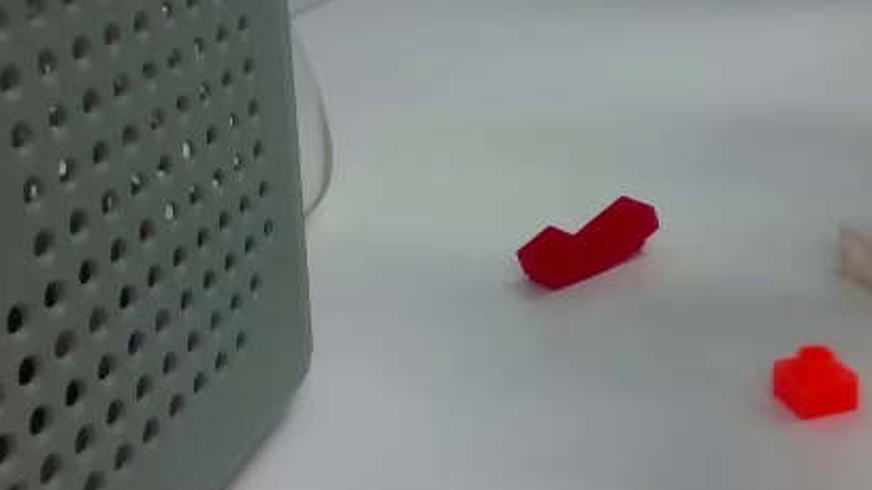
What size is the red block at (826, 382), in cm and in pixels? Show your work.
Actual size ≈ 2.1 cm
Edges: (772, 382), (858, 382)
Size in the image = 858 - 772 = 86 px
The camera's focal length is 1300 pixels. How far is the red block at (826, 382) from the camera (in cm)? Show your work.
Distance from the camera = focal length * actual size / size in the image = 1300 * 2.1 / 86 = 31.7 cm
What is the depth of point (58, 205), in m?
0.24
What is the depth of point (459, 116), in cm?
58.9
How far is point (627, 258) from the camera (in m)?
0.43
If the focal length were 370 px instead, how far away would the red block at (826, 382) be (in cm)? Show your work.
Distance from the camera = focal length * actual size / size in the image = 370 * 2.1 / 86 = 9.0 cm
